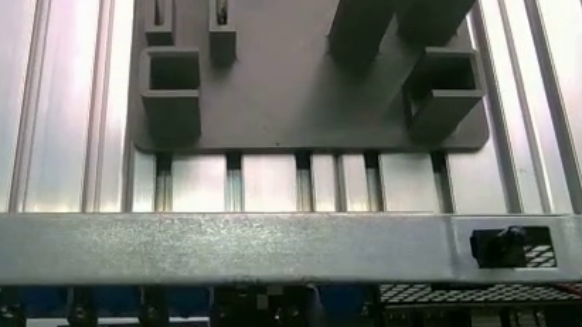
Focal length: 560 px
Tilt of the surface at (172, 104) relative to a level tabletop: 83°
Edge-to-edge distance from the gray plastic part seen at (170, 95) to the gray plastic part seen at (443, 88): 11.5 cm
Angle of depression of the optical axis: 64°
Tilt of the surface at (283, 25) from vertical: 89°
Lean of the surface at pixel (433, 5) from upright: 4°
